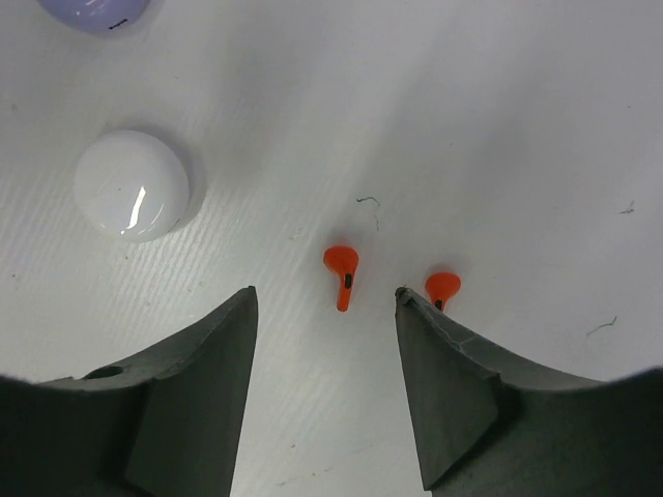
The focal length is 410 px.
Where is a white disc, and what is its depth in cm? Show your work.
Pixel: (132, 181)
Opposite edges: (97, 141), (166, 232)
Span in the image = √((166 − 97)² + (232 − 141)²) = 114 px
Physical span ≈ 4.7 cm
Depth = focal length × physical span ÷ span in the image = 410 × 4.7 ÷ 114 = 16.9 cm
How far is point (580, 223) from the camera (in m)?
0.192
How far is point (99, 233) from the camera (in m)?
0.193
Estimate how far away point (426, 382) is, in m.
0.105
